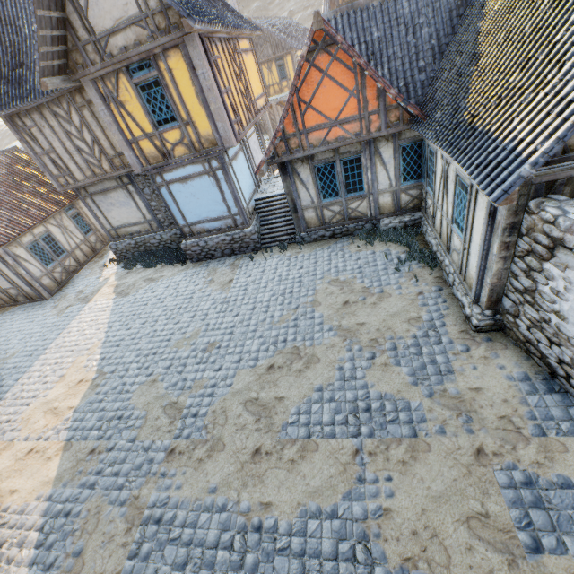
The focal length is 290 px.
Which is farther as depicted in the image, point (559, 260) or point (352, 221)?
point (352, 221)

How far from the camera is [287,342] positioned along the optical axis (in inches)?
307

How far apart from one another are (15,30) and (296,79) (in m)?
10.9

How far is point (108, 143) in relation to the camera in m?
10.9

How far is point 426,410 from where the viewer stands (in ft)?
18.2

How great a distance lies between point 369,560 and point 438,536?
1.06 m

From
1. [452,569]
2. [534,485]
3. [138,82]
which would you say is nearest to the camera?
[452,569]

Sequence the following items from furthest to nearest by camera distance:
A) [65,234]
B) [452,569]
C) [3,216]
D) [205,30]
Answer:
1. [65,234]
2. [3,216]
3. [205,30]
4. [452,569]

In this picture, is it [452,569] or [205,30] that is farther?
[205,30]

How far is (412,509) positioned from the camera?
4.50 metres

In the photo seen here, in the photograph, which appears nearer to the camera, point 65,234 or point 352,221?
point 352,221

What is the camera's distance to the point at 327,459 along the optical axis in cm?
536

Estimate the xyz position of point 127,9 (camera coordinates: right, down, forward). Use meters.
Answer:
(-4.29, -7.48, 7.73)

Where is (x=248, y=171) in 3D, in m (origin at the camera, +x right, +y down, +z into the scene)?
(-1.66, -5.03, 12.53)

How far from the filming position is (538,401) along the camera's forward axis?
5.15m

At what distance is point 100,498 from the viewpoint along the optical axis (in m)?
5.96

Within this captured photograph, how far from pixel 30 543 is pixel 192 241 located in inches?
377

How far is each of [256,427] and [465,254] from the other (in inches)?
241

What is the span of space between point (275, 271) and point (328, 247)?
218cm

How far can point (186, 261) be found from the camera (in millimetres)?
13086

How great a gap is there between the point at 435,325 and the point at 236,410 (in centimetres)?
515

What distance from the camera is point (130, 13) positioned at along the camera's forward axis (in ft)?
25.6

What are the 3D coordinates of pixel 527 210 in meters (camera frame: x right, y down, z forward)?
(3.97, -1.26, 4.73)
